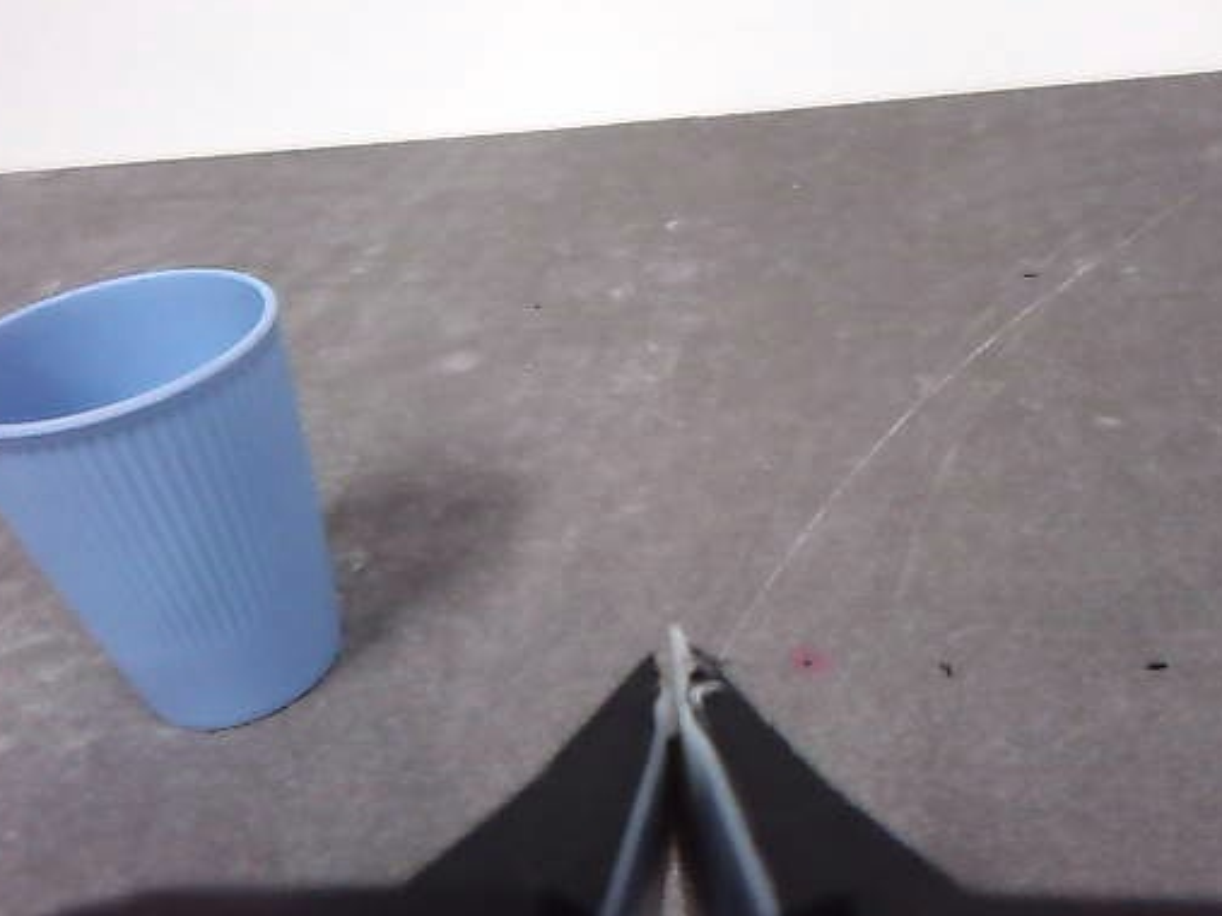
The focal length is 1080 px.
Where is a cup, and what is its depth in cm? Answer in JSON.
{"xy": [141, 485], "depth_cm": 24.7}
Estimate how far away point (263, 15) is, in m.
0.715
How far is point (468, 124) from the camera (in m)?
0.742
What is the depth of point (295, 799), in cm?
27.7
